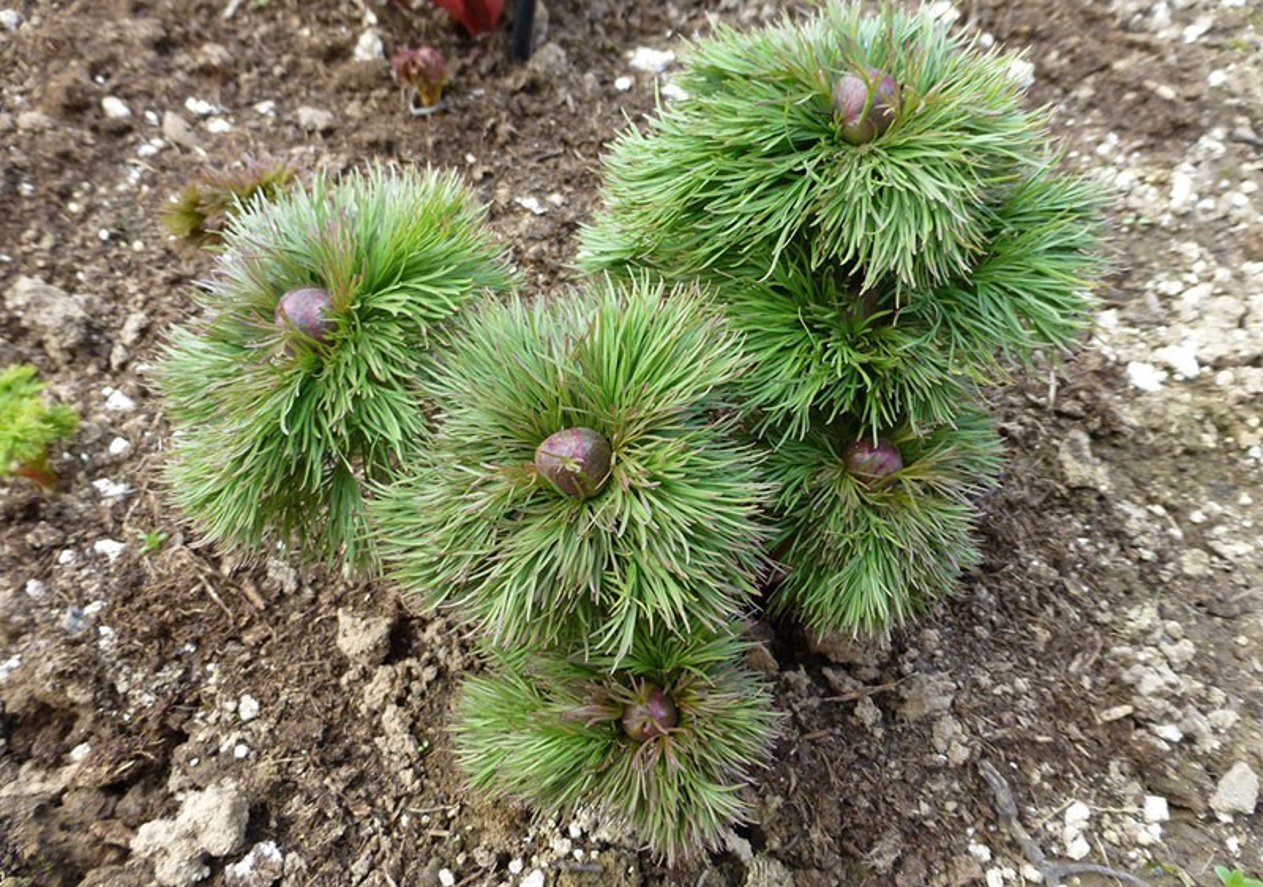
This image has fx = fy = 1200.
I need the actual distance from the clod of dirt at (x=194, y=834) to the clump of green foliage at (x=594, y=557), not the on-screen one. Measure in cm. 19.1 cm
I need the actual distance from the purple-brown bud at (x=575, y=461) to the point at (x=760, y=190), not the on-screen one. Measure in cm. 9.9 cm
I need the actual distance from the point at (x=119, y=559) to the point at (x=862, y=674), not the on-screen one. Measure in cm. 28.9 cm
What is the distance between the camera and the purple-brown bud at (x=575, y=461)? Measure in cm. 30.8 cm
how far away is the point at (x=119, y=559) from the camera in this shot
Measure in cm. 46.8 cm
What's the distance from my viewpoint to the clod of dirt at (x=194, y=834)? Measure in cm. 40.2 cm
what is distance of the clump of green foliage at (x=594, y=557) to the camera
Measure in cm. 31.3 cm
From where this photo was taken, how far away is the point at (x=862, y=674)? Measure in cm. 44.9 cm
